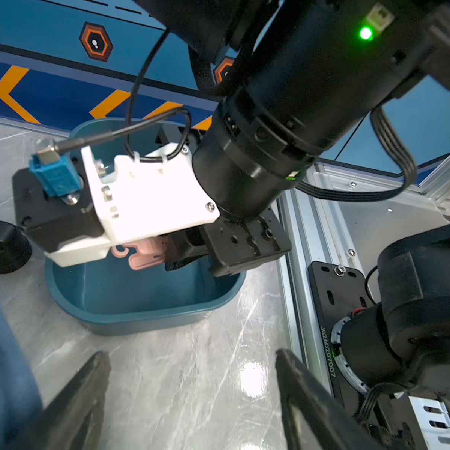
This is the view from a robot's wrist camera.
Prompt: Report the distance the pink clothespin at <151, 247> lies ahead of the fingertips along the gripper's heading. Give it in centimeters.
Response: 10.7 cm.

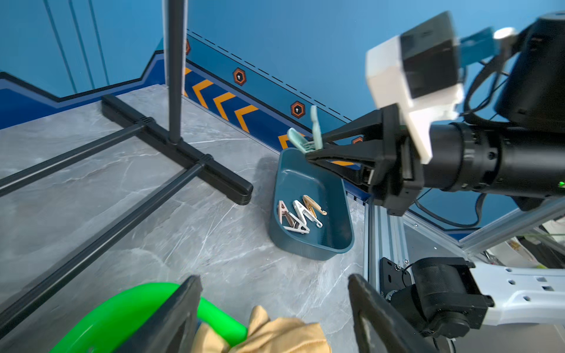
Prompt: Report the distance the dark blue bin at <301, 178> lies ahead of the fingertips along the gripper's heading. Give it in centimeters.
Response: 41.0 cm.

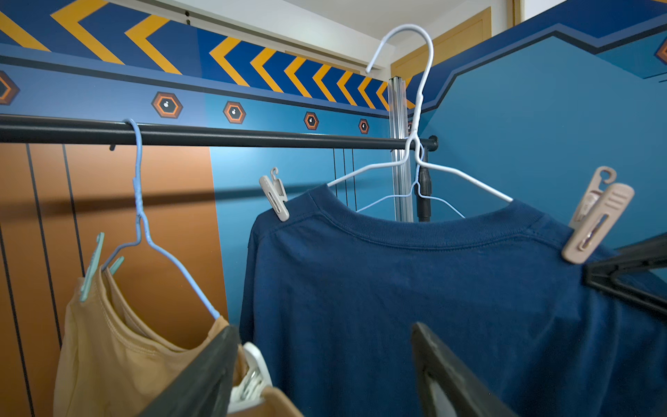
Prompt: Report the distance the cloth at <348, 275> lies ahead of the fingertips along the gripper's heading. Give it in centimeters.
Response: 12.7 cm.

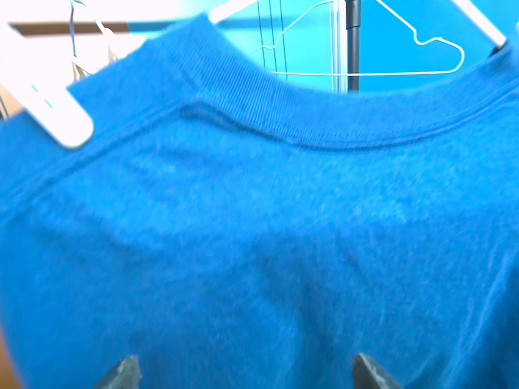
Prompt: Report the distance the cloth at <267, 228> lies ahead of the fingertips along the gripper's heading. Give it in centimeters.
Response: 5.0 cm.

